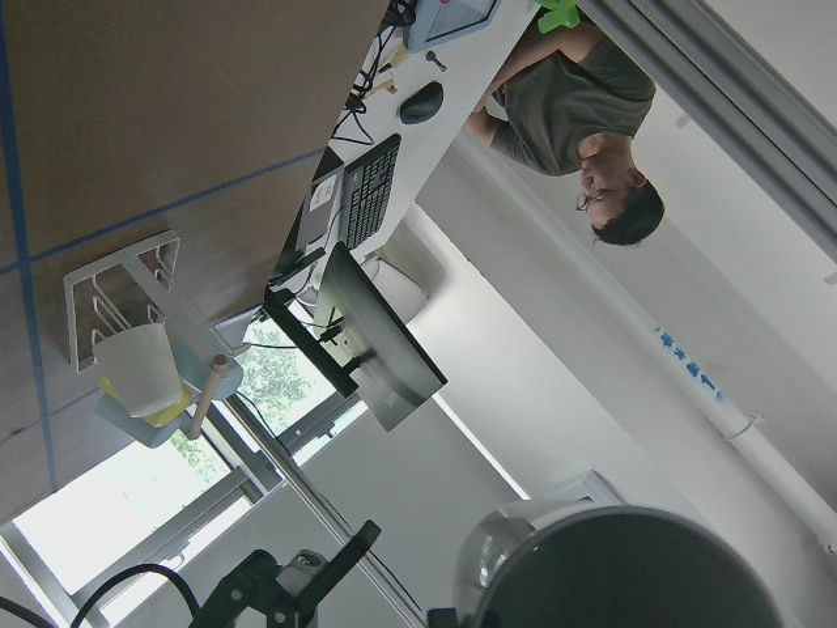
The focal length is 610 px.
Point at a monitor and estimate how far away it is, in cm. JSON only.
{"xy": [361, 332], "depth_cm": 119.5}
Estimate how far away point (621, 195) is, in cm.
168.3
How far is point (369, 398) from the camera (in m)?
1.420
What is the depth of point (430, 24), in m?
0.915
